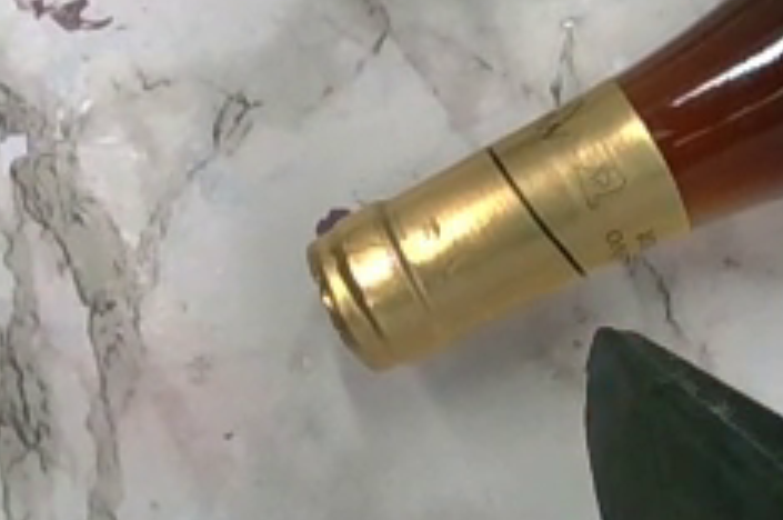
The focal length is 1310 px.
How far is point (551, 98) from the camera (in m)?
0.270
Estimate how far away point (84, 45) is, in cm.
29.5
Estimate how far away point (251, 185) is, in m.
0.281
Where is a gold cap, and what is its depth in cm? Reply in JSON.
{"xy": [578, 188], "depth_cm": 21.9}
